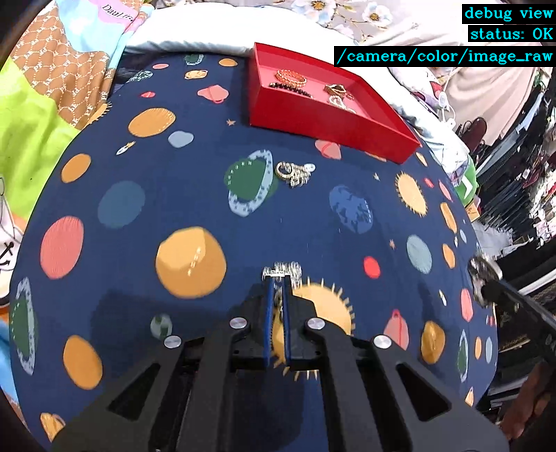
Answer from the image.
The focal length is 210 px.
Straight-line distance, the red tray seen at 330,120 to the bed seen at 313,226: 127mm.
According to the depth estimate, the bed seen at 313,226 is 173mm from the camera.
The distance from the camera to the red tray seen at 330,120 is 212mm.
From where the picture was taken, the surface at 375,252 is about 182mm away.
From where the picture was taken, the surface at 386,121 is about 307mm away.
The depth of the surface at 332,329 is 73mm.
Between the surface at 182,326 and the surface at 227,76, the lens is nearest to the surface at 182,326.
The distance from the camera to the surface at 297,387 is 107mm.
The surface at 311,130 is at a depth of 224mm.
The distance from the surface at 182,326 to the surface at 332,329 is 85mm.
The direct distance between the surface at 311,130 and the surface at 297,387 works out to 243mm.
